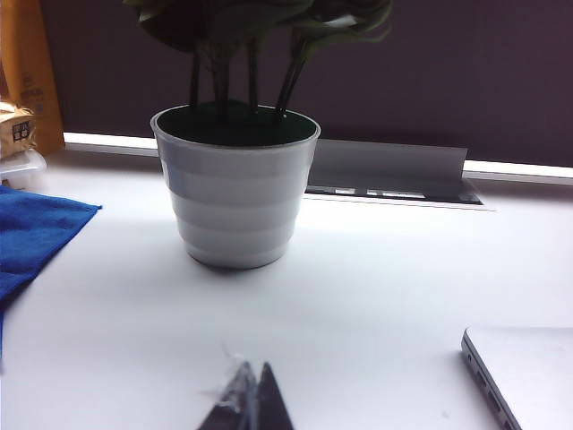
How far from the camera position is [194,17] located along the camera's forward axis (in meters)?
0.296

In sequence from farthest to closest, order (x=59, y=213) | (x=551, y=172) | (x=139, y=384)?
(x=551, y=172)
(x=59, y=213)
(x=139, y=384)

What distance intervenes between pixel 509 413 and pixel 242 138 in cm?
30.8

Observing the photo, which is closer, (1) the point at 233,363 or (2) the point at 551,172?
(1) the point at 233,363

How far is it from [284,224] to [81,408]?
216 millimetres

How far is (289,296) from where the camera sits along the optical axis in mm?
368

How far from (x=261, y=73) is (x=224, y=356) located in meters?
0.466

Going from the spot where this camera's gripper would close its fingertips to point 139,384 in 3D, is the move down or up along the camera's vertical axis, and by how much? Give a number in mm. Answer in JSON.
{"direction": "down", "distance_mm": 74}

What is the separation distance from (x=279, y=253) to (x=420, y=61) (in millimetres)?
403

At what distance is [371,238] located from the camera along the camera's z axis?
0.475 meters

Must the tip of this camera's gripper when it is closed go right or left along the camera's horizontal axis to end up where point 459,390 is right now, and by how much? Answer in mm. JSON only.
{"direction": "right", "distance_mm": 126}

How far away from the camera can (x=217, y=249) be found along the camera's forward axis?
1.263ft

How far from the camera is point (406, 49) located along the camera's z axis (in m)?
0.618

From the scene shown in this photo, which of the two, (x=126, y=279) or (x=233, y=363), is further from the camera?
(x=126, y=279)

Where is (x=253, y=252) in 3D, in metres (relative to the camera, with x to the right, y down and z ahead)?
(-0.039, 0.035, 0.388)

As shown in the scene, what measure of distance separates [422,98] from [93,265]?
0.527 m

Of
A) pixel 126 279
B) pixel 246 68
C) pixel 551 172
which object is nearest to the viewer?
pixel 126 279

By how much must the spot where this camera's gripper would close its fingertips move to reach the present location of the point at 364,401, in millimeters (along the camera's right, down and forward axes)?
(56, 86, 178)

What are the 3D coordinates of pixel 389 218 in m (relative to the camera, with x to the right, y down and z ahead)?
(0.123, 0.003, 0.528)

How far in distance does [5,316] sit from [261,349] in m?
0.203

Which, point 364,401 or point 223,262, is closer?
point 364,401

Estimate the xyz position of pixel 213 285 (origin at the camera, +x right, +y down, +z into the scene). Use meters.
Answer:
(-0.074, 0.064, 0.373)

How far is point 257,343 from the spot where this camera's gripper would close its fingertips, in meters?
0.227

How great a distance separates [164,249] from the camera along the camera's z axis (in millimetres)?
422

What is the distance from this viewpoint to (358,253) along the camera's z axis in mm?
441

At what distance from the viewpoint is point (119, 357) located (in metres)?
0.291

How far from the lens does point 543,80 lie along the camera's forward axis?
0.637 meters
